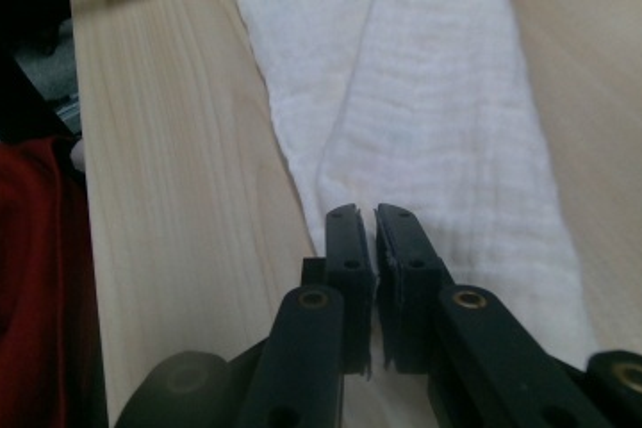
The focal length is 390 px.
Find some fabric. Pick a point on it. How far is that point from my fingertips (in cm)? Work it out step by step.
Where the fingertips would meet: pixel (363, 236), depth ≈ 11.2 cm
Fabric: pixel (405, 120), depth ≈ 13.9 cm
Ahead = object depth − fingertip depth = 13.9 − 11.2 = 2.7 cm
Right of the fingertips ≈ 1.7 cm
Down from the fingertips ≈ -4.0 cm
Total distance = √(ahead² + right² + down²) = √(2.7² + 1.7² + (-4.0)²) = 5.1 cm
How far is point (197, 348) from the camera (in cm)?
11.8
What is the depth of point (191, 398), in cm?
5.0
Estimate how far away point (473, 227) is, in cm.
9.9
